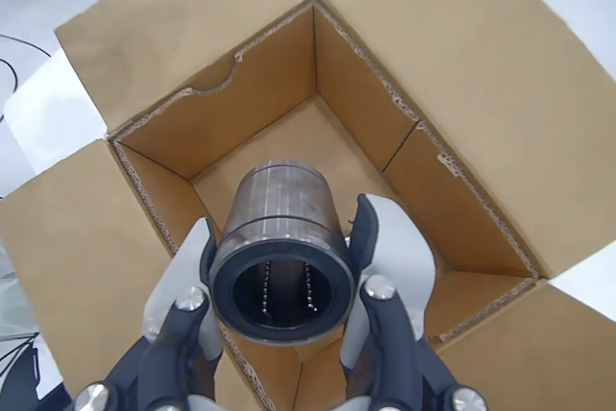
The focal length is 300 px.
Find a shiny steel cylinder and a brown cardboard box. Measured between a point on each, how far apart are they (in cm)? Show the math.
Shiny steel cylinder: pixel (281, 279), depth ≈ 11.0 cm
Brown cardboard box: pixel (426, 83), depth ≈ 23.0 cm
Difference across the image ≈ 17.3 cm
Depth difference = 23.0 - 11.0 = 12.0 cm
Straight-line distance = sqrt(difference across the image^2 + depth difference^2) = sqrt(17.3^2 + 12.0^2) = 21.1 cm
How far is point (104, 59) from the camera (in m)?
0.271
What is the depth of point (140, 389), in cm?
6.4
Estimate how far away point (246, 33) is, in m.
0.262
